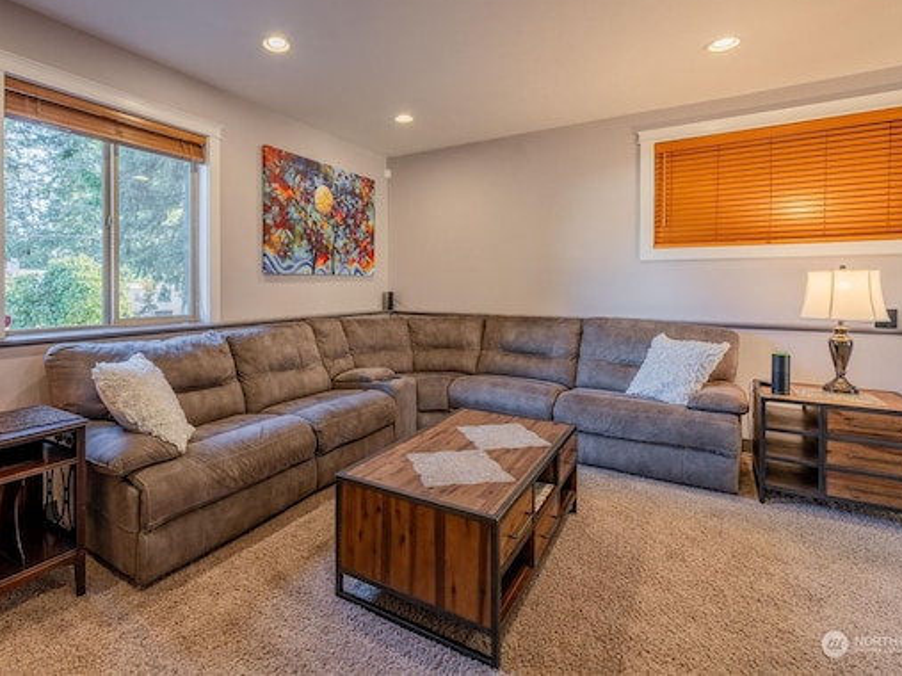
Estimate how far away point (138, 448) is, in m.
1.98
